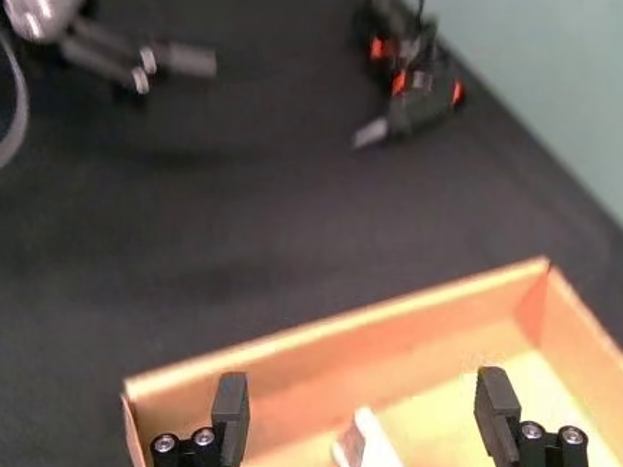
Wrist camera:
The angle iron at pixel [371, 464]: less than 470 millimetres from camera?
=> yes
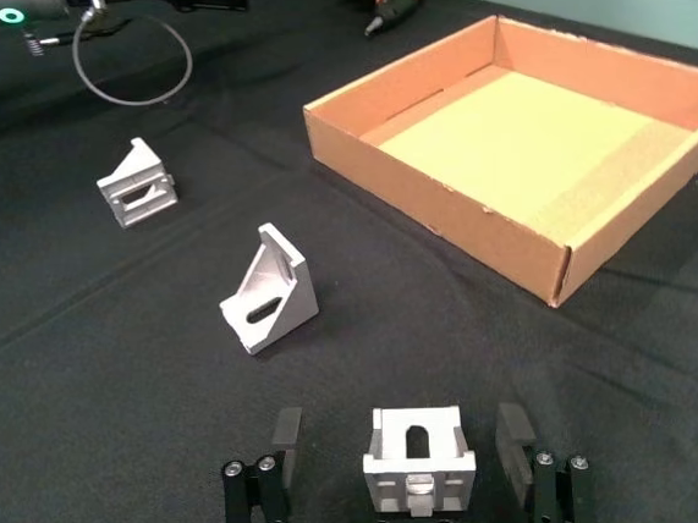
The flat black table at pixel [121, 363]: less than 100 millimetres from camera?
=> no
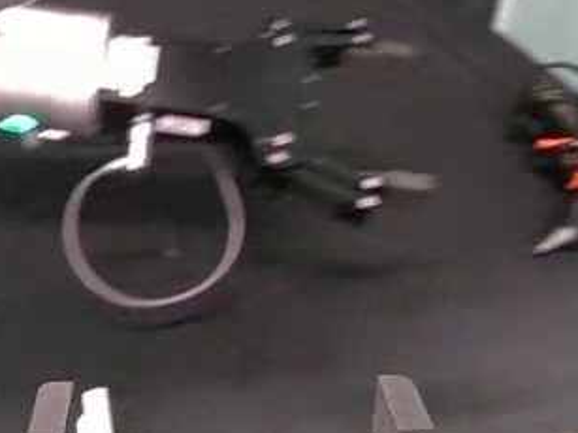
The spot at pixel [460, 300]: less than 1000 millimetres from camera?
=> yes
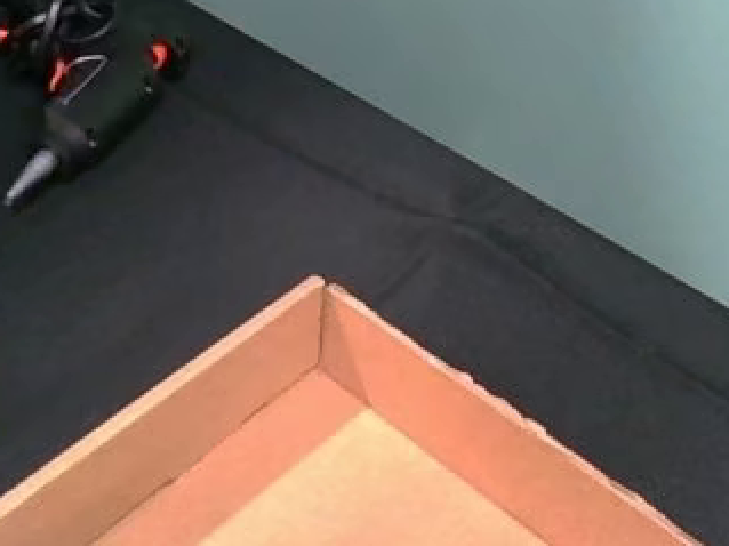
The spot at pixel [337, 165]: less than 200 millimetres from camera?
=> no
